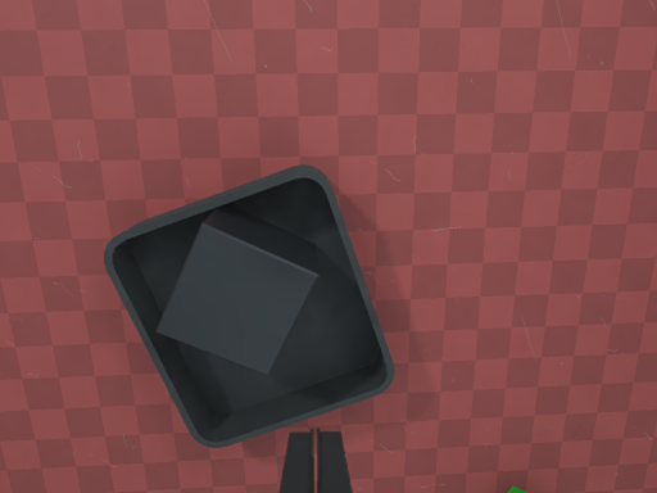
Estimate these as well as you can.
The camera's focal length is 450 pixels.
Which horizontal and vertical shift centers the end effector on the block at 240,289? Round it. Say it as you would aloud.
Three centimetres left; two centimetres up
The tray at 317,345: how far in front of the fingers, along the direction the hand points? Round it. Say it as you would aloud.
Fourteen centimetres
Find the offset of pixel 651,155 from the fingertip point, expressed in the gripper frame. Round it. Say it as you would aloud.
Twenty centimetres right; seven centimetres up; fifteen centimetres forward
